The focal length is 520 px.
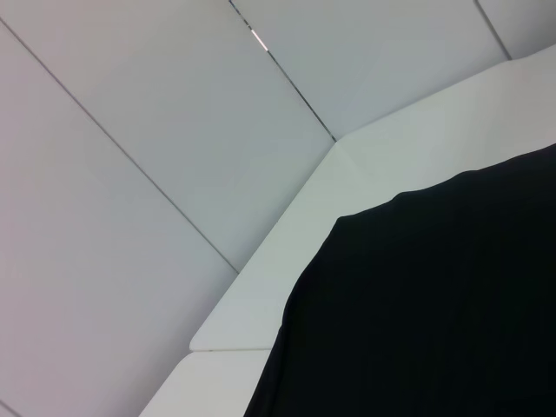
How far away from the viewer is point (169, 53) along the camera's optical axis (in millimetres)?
932

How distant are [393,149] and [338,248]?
255 millimetres

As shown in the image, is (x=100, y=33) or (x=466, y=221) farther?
(x=100, y=33)

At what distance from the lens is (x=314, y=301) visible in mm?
664

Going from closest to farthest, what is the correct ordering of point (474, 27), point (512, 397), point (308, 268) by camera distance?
point (512, 397), point (308, 268), point (474, 27)

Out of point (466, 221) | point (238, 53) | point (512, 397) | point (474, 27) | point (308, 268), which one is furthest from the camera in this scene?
point (238, 53)

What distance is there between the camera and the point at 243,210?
0.99 m

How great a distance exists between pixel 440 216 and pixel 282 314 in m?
0.24

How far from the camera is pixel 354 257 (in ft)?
2.25

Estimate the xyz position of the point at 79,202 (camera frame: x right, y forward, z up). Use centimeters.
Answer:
(-31.2, 81.2, 1.2)

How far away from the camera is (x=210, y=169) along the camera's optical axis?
95.8cm

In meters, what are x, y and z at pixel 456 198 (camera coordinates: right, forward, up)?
(0.206, 0.629, 0.015)

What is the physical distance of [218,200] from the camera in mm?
961

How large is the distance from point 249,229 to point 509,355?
638 mm

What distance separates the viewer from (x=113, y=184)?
84.7 centimetres

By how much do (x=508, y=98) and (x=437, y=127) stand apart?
0.390 ft

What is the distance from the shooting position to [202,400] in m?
0.68

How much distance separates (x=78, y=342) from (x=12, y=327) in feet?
0.31

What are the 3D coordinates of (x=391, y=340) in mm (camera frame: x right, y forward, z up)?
(105, 512, -126)

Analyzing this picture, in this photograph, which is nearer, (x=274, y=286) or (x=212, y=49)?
(x=274, y=286)

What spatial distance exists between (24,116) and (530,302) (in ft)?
2.32

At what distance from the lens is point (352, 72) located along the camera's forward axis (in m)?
1.02

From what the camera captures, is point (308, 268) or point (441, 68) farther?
point (441, 68)
